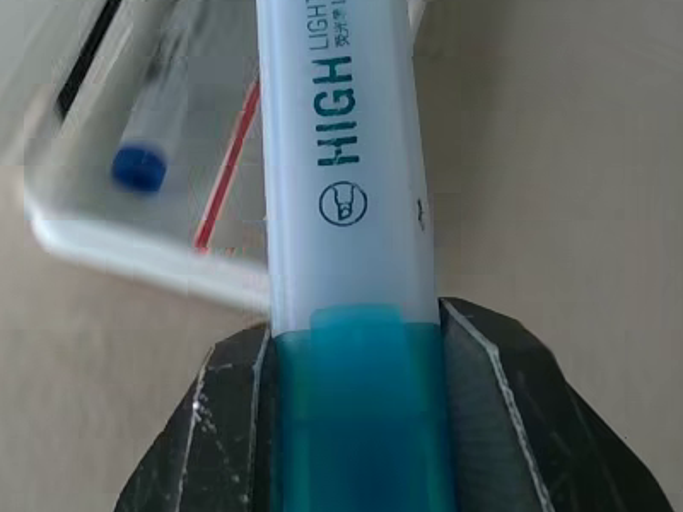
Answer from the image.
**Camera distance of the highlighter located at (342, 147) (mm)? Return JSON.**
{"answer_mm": 103}

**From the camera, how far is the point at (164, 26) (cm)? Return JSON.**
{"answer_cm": 19.8}

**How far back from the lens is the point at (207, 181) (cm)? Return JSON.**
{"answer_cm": 18.2}

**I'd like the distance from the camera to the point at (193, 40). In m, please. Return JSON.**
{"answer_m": 0.200}

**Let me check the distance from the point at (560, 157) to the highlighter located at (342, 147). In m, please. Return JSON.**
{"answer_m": 0.119}

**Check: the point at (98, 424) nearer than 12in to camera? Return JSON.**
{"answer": true}

